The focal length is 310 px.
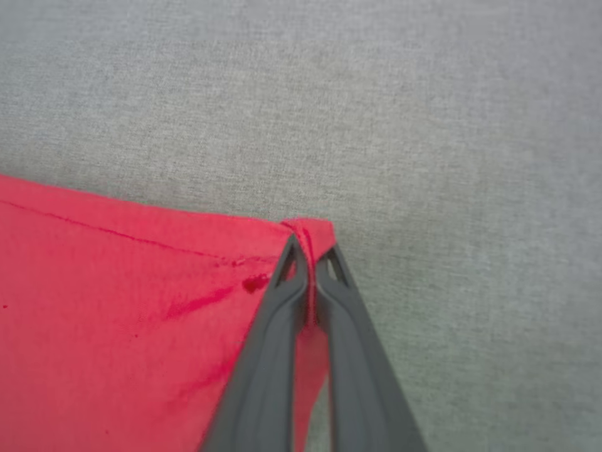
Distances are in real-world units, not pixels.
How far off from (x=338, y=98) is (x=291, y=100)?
0.026m

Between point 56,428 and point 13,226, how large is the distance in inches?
4.17

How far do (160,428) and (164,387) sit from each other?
1.7cm

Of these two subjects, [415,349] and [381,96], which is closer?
[415,349]

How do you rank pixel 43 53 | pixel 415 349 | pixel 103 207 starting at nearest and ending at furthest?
pixel 415 349, pixel 103 207, pixel 43 53

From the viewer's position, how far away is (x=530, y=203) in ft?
0.475

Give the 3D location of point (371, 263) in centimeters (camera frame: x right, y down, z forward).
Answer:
(3.3, 1.7, 14.3)

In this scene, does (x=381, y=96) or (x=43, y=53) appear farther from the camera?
(x=43, y=53)

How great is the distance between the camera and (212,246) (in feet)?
0.483

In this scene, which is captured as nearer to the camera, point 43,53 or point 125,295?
point 125,295

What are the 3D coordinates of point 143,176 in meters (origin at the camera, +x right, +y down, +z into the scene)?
(-0.084, -0.027, 0.164)

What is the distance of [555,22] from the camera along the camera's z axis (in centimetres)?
17.6

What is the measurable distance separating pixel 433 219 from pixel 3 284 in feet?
0.726

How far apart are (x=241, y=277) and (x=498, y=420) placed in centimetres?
12.7

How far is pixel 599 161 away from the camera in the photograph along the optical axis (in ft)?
0.486

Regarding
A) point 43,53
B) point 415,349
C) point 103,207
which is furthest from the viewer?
point 43,53

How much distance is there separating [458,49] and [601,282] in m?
0.144

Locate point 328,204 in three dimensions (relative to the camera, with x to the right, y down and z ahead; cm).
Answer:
(1.4, -1.1, 15.1)

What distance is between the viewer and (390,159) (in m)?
0.156

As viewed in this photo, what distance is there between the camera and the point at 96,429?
0.450ft

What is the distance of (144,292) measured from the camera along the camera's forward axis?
148 mm

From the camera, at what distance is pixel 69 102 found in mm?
184

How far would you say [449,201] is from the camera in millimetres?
148
